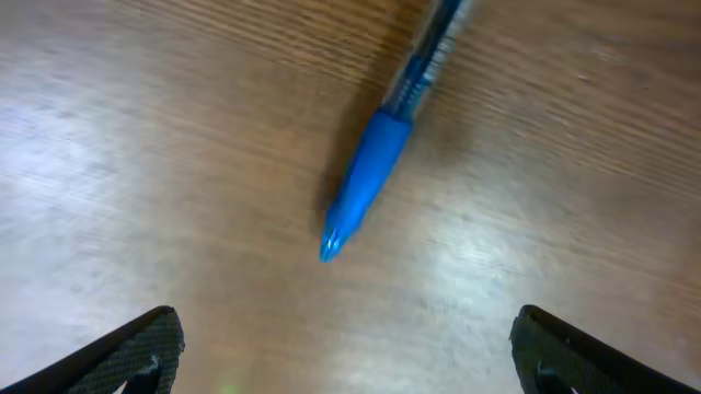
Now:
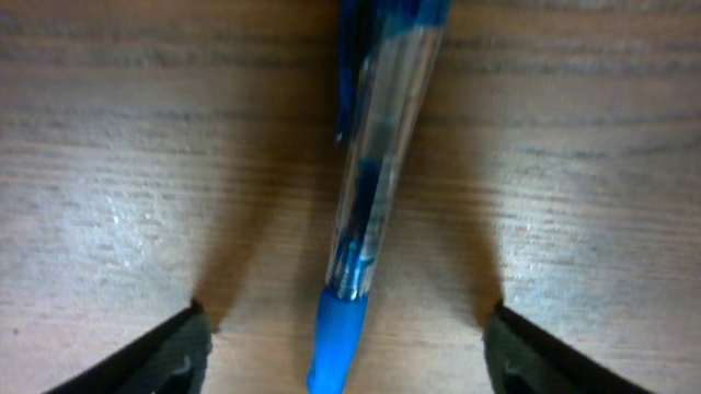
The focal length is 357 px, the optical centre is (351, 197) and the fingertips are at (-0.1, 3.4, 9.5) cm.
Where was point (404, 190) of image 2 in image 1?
[464, 37]
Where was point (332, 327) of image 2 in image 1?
[375, 147]
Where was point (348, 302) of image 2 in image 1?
[399, 120]
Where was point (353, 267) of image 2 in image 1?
[414, 82]
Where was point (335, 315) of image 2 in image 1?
[382, 133]
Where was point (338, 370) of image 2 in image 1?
[364, 198]
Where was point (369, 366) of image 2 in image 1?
[378, 220]
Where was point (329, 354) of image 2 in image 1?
[362, 177]
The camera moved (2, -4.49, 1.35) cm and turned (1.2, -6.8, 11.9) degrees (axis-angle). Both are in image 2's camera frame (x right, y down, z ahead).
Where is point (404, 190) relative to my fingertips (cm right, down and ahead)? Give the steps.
Same point in image 1: (464, 37)
Lens distortion: small
With the camera's turn undone = (464, 37) rotated by (-1.2, 6.8, -11.9) degrees = (474, 15)
Parallax in y = 15 - 190 = -175 px
Pixels from centre = 15 - 197 = -182 px
Depth = (focal length * move down - pixels from centre * move ahead) / parallax = (357 * (-4.49) - (-182) * 1.35) / (-175) = (-1602.93 - (-245.7)) / (-175) = -1357.23 / (-175) = 7.8 cm
Right of the camera = (x - centre x) * depth / focal length = (404 - 351) * 7.8 / 357 = 1.2 cm
Down from the camera = (y - centre y) * depth / focal length = (190 - 197) * 7.8 / 357 = -0.2 cm
Offset = (right, down, depth) - fingertips = (1.2, -0.2, 7.8) - (-0.1, 3.4, 9.5) = (1.3, -3.6, -1.7) cm
Between the fingers? no
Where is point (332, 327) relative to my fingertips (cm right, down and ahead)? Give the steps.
Same point in image 1: (375, 147)
Lens distortion: small
With the camera's turn undone = (375, 147) rotated by (-1.2, 6.8, -11.9) degrees = (407, 146)
Parallax in y = 146 - 327 = -181 px
Pixels from centre = 146 - 197 = -51 px
Depth = (focal length * move down - pixels from centre * move ahead) / parallax = (357 * (-4.49) - (-51) * 1.35) / (-181) = (-1602.93 - (-68.85)) / (-181) = -1534.08 / (-181) = 8.5 cm
Right of the camera = (x - centre x) * depth / focal length = (332 - 351) * 8.5 / 357 = -0.5 cm
Down from the camera = (y - centre y) * depth / focal length = (327 - 197) * 8.5 / 357 = 3.1 cm
Offset = (right, down, depth) - fingertips = (-0.5, 3.1, 8.5) - (-0.1, 3.4, 9.5) = (-0.4, -0.3, -1.0) cm
Between the fingers? yes
